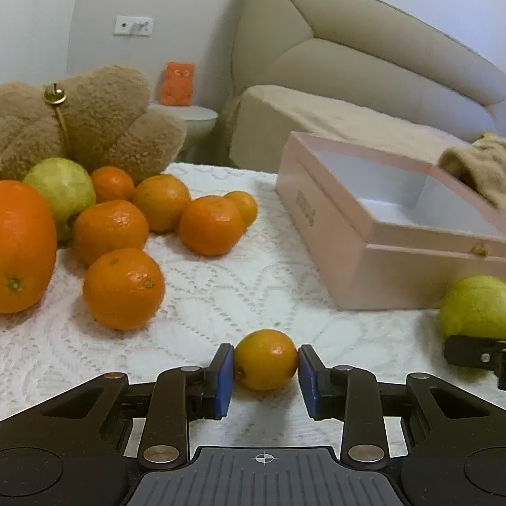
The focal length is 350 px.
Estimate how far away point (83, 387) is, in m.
0.083
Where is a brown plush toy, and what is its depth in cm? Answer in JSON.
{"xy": [7, 128], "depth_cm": 18.5}
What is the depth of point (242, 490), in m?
0.052
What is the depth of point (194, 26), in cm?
122.7
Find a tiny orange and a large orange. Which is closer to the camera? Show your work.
Tiny orange: at (245, 202), depth ≈ 27.5 cm
Large orange: at (2, 244), depth ≈ 13.2 cm
Depths: 13.2 < 27.5
Closer to the camera: large orange
